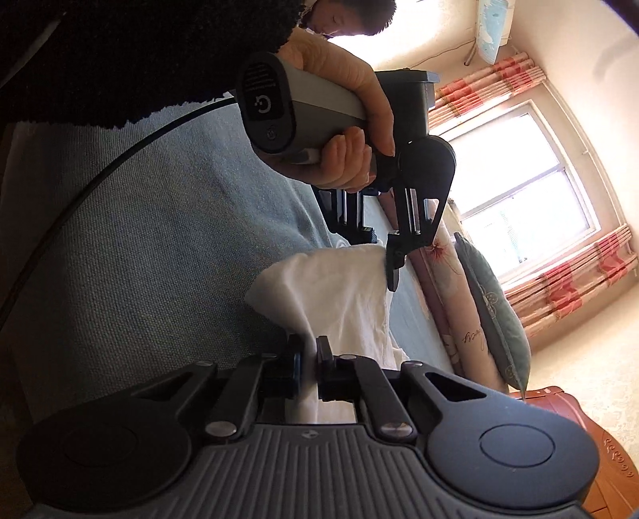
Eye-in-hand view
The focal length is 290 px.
(1) Quick check: how far is the spot at (389, 220) from the spot at (147, 266) in mm? Reply in plain English.
Solution: The spot at (389, 220) and the spot at (147, 266) are 1001 millimetres apart.
(2) Who is nearer to the camera, the spot at (147, 266) or the spot at (485, 120)? Reply in plain English.
Solution: Between the spot at (485, 120) and the spot at (147, 266), the nearer to the camera turns out to be the spot at (147, 266).
(3) Estimate how far the spot at (502, 246) lies from the spot at (418, 251) in the physical scene. (in mm) Reply in plain English.
Solution: The spot at (418, 251) and the spot at (502, 246) sit about 1902 millimetres from each other.
(4) Estimate the camera's range to the spot at (262, 198). (in mm) Reply in plain English.
Solution: The distance from the camera to the spot at (262, 198) is 245 millimetres.
